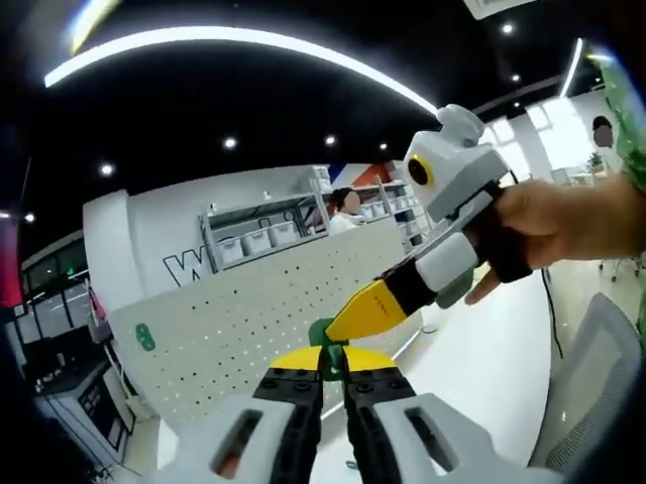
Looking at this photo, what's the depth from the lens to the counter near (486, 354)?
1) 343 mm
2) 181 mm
1

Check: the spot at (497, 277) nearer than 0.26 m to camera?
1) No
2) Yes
2

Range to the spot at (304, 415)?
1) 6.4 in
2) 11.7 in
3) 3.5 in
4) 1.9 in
4

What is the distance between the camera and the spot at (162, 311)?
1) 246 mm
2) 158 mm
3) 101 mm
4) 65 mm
1

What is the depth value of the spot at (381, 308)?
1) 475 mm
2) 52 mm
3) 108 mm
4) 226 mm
3

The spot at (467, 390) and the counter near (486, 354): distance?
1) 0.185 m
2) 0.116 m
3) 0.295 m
2

